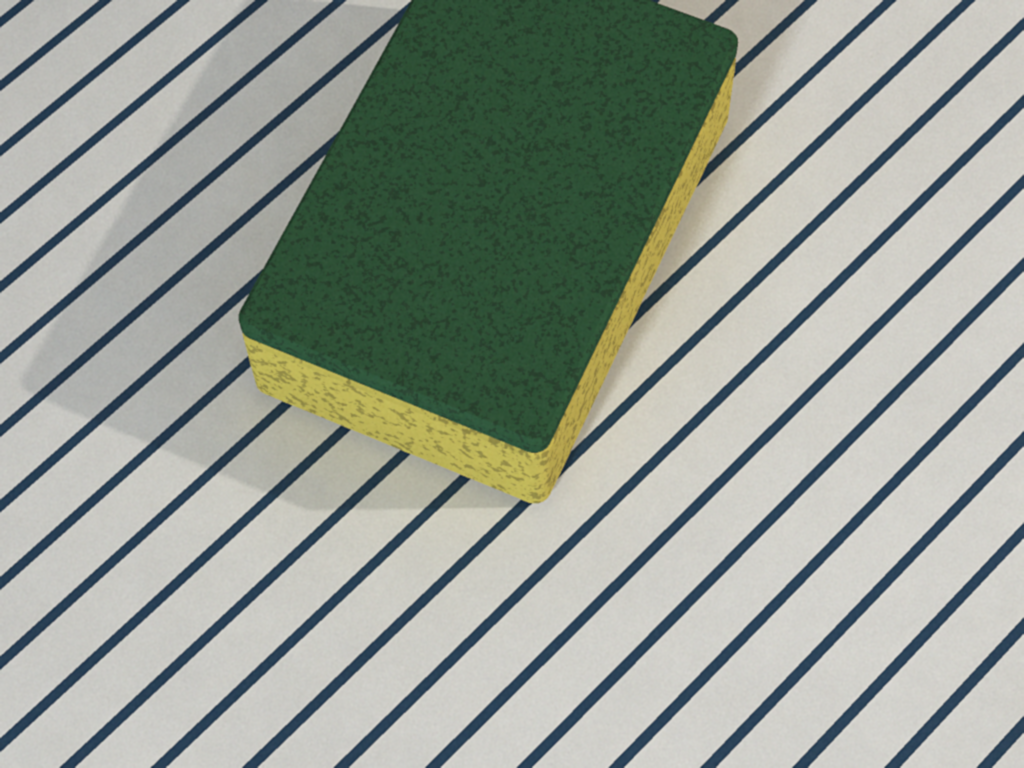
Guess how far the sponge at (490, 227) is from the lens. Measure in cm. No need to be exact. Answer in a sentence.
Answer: The estimated depth of the sponge at (490, 227) from the camera is 49 cm.
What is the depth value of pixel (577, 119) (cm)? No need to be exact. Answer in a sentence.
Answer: Pixel (577, 119) is at a depth of 50 cm.
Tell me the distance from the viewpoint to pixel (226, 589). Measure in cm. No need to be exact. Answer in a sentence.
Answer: The distance between the camera and pixel (226, 589) comes out to 50 cm.
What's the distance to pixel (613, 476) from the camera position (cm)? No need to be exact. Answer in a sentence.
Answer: Seen from the camera, pixel (613, 476) lies at a depth of 51 cm.
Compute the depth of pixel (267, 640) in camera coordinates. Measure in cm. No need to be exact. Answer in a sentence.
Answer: Along the camera's viewing axis, pixel (267, 640) is 49 cm out.
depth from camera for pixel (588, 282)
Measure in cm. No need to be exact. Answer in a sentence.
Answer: The depth of pixel (588, 282) is 49 cm.
